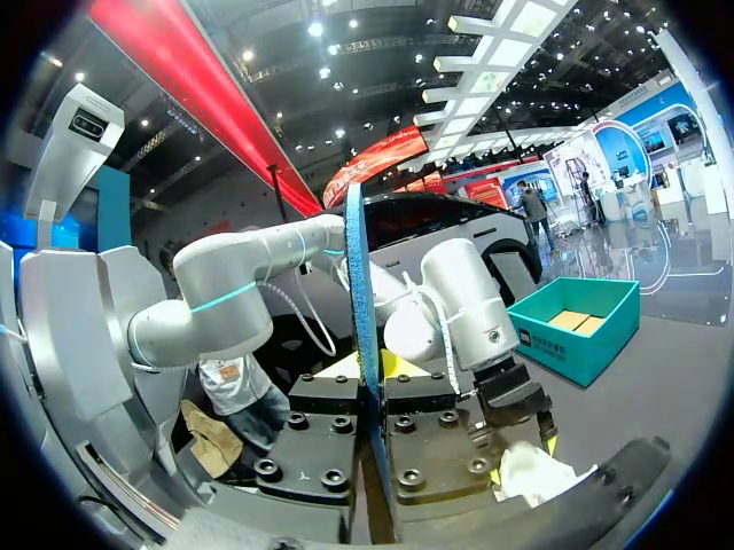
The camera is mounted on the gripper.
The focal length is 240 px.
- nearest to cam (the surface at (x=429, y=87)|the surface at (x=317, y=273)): the surface at (x=317, y=273)
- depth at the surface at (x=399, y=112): 18.5 feet
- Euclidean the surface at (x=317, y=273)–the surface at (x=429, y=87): 17.8 feet
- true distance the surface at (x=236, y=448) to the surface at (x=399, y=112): 23.6 feet
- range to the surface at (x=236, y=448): 3.6 feet
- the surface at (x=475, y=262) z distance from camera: 1.1 feet
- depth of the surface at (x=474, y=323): 0.9 feet
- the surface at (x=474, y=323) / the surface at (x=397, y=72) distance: 19.4 feet
